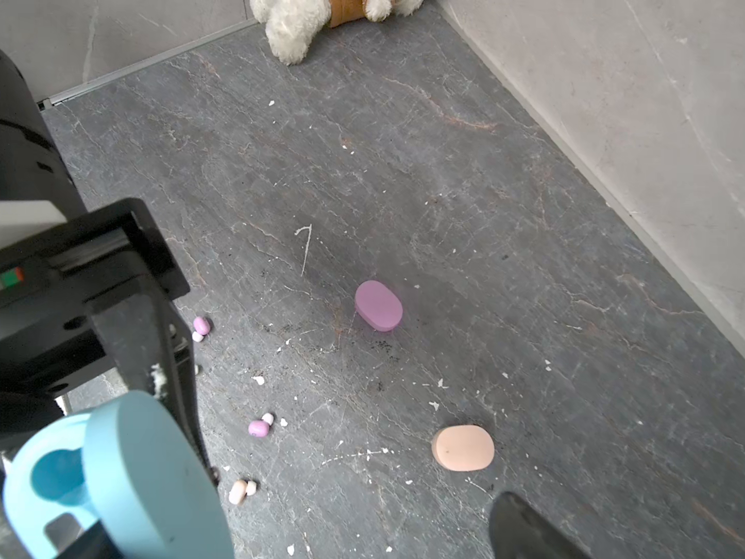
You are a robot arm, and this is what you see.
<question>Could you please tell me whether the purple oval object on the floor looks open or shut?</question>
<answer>The purple oval object looks shut.</answer>
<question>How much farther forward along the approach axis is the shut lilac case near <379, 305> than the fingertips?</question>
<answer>Roughly 29.2 centimetres.</answer>
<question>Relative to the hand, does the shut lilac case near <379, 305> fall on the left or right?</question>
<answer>Right.</answer>
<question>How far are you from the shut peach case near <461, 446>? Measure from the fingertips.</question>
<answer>Roughly 29.7 centimetres.</answer>
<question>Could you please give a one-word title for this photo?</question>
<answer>Robotics</answer>
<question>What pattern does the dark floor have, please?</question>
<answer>Marble-like veins and pale specks</answer>
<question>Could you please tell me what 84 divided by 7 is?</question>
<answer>It is 12</answer>
